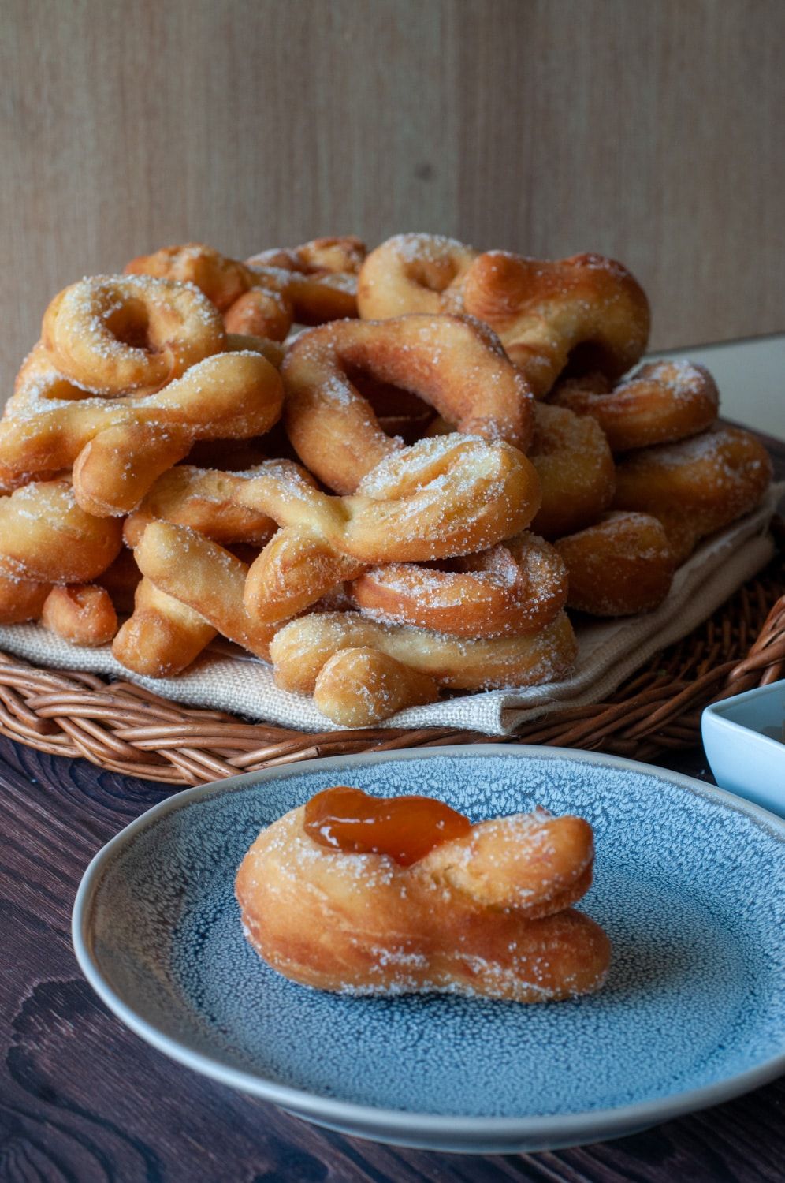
At its longest, the apricot jam measures roughly 4.6 cm.
At its longest, the fried dough ring at (430, 913) measures roughly 9.9 cm.
In this image, the depth of the apricot jam is roughly 52.7 cm.
The apricot jam at (381, 823) lies at a distance from the fried dough ring at (430, 913) of about 3.1 cm.
